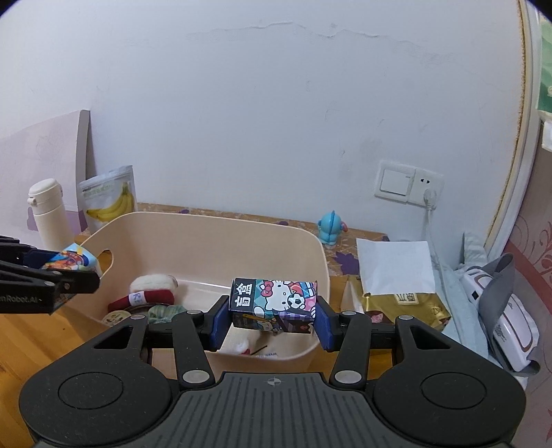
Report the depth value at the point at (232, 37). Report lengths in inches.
About 16.4 inches
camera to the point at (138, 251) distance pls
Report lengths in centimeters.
About 36.8 centimeters
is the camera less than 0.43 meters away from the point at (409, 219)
No
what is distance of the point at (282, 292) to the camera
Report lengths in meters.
About 0.131 meters
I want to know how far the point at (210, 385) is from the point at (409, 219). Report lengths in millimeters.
About 636 millimeters
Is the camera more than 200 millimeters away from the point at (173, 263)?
Yes
